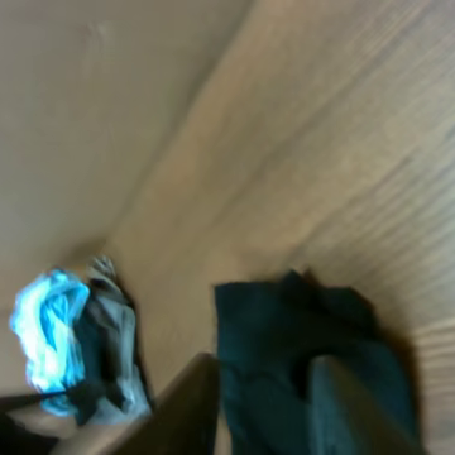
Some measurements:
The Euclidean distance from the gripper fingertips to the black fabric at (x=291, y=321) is 0.319 m.
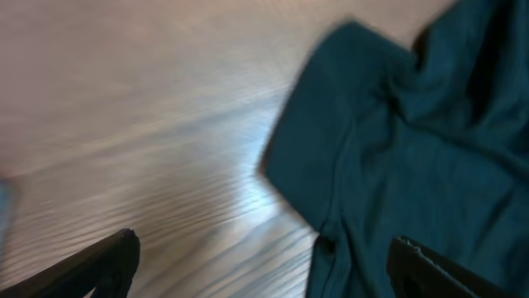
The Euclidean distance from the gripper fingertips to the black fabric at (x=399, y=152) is 0.200 m.
